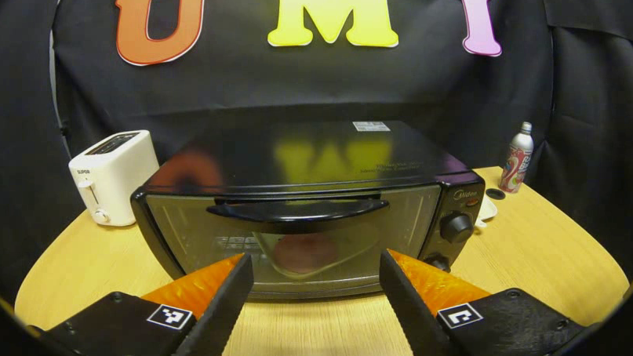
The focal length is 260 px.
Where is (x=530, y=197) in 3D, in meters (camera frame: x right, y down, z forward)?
(0.487, 0.068, 0.417)

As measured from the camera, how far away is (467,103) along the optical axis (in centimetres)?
58.9

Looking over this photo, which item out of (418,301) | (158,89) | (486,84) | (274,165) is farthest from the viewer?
(486,84)

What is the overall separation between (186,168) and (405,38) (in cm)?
58.9

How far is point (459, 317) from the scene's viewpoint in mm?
67

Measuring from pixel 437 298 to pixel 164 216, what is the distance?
0.673 ft

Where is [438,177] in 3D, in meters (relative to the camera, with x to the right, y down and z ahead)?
(0.102, 0.002, 0.193)

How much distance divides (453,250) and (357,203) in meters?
0.14

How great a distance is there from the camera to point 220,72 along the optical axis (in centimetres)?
49.1

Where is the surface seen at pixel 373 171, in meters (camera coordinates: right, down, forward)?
(0.049, -0.006, 0.210)

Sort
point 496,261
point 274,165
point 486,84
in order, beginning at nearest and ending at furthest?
point 274,165 < point 496,261 < point 486,84

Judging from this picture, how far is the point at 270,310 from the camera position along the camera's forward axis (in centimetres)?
25.8

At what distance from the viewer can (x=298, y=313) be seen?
0.840ft

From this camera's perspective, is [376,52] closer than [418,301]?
No

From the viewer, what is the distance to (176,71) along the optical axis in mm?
472

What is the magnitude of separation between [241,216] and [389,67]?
539 millimetres

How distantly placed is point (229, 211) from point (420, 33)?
25.21 inches

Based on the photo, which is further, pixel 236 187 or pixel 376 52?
pixel 376 52

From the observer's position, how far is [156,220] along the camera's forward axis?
0.18 meters

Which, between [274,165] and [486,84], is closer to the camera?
[274,165]

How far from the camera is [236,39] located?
0.47 m

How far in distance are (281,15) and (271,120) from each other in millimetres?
288

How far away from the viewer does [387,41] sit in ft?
1.66
